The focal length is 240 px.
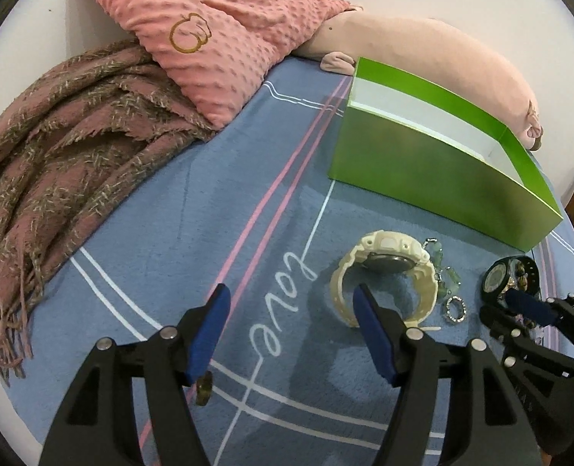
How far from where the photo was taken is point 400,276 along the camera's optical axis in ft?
0.503

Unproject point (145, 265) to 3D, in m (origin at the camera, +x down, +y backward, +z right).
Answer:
(0.023, -0.142, -0.098)

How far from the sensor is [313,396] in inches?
4.19

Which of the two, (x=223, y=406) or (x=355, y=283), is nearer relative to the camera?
(x=223, y=406)

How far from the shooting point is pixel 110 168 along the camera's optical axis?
0.523 feet

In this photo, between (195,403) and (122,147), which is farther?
(122,147)

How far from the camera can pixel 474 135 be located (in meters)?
0.267

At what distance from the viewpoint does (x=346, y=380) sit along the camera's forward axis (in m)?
0.113

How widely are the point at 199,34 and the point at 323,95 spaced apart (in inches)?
8.26

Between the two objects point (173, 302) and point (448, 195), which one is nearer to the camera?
point (173, 302)

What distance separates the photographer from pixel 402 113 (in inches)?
11.55

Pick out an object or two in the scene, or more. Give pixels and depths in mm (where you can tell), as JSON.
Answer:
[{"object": "pink pillow", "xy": [229, 41], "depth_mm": 200}, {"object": "gold ring", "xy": [204, 389]}, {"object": "cream watch", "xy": [386, 252], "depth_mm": 122}]

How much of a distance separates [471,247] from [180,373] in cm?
24.0

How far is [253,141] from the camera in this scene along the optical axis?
225 mm

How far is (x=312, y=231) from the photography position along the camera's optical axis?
0.169 m

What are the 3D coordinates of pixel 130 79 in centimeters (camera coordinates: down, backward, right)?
(-15.2, -15.8, -15.7)

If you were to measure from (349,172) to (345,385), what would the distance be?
0.522 ft

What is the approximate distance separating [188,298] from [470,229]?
0.841 ft
